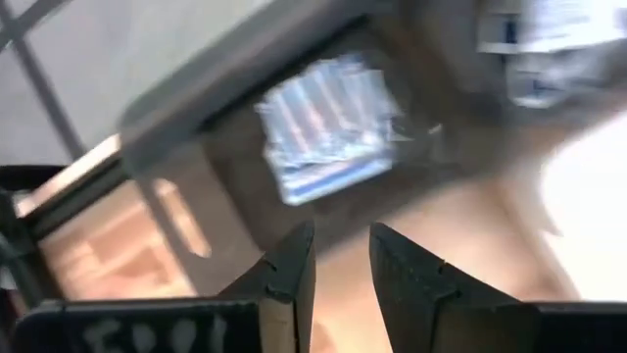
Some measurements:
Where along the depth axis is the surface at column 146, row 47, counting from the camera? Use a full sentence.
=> The estimated depth of the surface at column 146, row 47 from the camera is 114.8 cm.
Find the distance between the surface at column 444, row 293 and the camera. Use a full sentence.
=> The camera is separated from the surface at column 444, row 293 by 6.1 cm.
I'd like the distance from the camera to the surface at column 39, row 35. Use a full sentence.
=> From where the picture was taken, the surface at column 39, row 35 is about 122.4 cm away.
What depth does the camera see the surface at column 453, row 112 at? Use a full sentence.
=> From the lens, the surface at column 453, row 112 is about 23.3 cm away.
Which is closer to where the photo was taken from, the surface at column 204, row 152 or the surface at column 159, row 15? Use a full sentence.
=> Checking the surface at column 204, row 152 against the surface at column 159, row 15, the one with less depth is the surface at column 204, row 152.
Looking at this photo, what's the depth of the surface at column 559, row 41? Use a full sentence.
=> The surface at column 559, row 41 sits 18.2 cm from the camera.
